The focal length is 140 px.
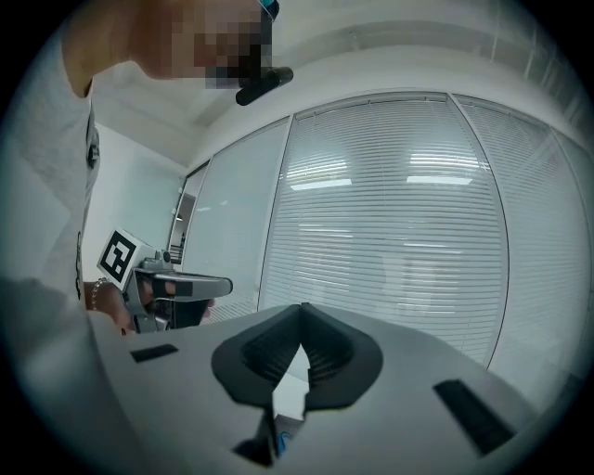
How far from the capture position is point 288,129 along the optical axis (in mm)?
830

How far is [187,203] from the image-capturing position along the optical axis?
5.533ft

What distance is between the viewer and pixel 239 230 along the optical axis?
83.3 centimetres

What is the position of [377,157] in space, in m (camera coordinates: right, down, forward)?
(0.359, -0.358, 0.539)

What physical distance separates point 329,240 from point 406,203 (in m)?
0.339

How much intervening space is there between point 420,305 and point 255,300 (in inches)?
28.35

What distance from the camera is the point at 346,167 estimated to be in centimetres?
60.4

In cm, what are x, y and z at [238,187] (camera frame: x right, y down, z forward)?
(-43.4, -34.8, 94.0)

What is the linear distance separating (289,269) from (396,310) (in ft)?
1.551

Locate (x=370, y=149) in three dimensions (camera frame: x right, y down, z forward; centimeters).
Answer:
(34.3, -40.8, 55.9)

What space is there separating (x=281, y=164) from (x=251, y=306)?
82.2 centimetres

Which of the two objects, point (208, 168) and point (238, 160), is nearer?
point (238, 160)

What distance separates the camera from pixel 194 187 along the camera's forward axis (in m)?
1.587

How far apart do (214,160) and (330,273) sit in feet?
5.189

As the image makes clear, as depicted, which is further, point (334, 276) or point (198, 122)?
point (198, 122)

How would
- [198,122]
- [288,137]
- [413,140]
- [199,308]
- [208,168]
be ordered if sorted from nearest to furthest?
[199,308], [413,140], [288,137], [208,168], [198,122]

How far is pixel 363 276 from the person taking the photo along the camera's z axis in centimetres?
49.0

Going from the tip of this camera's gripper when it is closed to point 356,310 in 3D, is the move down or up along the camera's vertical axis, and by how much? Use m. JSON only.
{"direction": "down", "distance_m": 0.231}

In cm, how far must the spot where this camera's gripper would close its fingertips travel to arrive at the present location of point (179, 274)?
15.0

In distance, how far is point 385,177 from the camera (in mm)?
509

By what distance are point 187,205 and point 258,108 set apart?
157.2 cm

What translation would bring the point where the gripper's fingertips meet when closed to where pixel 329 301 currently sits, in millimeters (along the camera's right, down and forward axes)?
(133, 217, 427)

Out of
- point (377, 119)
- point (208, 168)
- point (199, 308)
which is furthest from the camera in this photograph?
point (208, 168)

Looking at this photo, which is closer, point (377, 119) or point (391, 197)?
point (391, 197)

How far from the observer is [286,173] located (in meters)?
0.764

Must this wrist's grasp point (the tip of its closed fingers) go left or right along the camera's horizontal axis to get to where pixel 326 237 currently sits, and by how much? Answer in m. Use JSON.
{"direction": "right", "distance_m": 0.127}

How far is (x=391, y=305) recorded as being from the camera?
1.372ft
